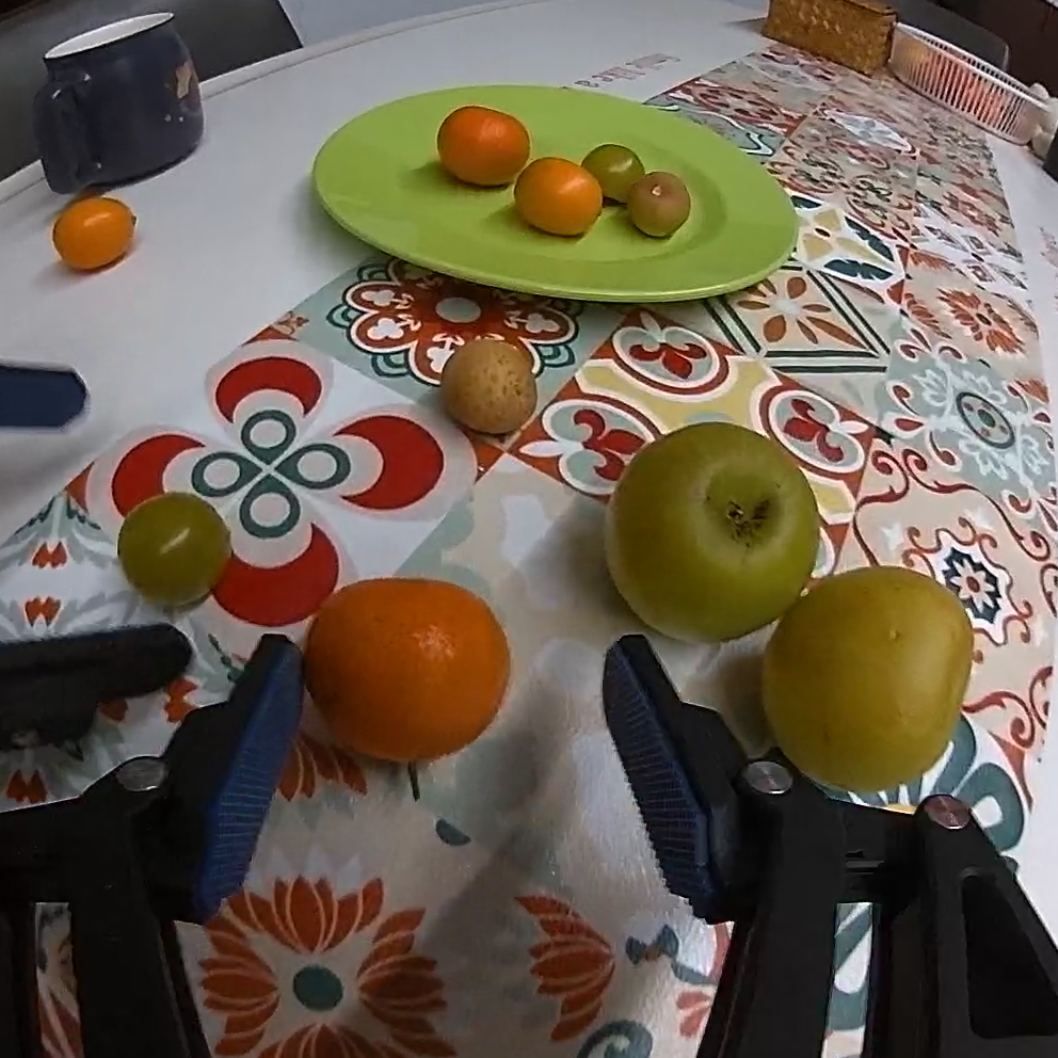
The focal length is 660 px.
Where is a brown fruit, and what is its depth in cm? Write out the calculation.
Location: (490, 388)
Opposite edges: (477, 434), (502, 337)
Size in the image = sqrt((502 - 477)**2 + (434 - 337)**2) = 100 px
Actual size ~ 2.8 cm
Distance = focal length * actual size / size in the image = 660 * 2.8 / 100 = 18.5 cm
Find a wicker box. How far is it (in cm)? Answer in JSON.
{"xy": [831, 20], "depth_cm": 56.9}
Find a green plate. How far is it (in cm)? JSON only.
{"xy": [399, 207], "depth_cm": 25.6}
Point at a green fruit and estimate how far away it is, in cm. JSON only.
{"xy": [172, 545], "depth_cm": 14.0}
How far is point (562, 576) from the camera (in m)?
0.16
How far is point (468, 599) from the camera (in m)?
0.12
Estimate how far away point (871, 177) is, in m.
0.34
